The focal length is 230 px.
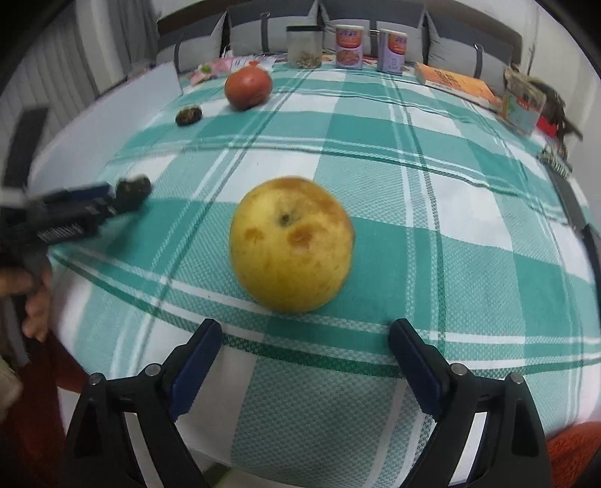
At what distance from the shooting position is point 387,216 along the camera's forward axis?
155 millimetres

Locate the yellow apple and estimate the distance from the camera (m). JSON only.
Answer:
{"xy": [293, 244], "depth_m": 0.091}

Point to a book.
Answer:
(458, 80)

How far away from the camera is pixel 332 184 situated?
175 mm

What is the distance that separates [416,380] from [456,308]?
0.065 meters

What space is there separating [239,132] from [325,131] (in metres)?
0.099

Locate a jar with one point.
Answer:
(304, 47)

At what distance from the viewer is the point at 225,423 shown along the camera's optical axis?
0.093m

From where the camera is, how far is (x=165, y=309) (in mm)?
128

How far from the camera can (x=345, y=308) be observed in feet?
0.406

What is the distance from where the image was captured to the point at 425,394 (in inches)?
2.65

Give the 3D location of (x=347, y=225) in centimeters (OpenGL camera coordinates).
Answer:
(2.0, 1.5, -10.2)

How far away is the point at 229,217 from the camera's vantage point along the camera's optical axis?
0.535 feet

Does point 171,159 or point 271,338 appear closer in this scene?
point 271,338

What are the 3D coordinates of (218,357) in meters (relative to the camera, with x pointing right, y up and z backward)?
(-0.047, -0.055, -0.113)

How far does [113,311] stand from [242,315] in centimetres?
10.9

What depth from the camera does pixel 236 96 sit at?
0.240 meters

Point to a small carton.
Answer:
[520,109]

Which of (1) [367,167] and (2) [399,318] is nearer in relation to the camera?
(2) [399,318]

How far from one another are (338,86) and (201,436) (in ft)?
1.508

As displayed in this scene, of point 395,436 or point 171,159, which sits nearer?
point 395,436
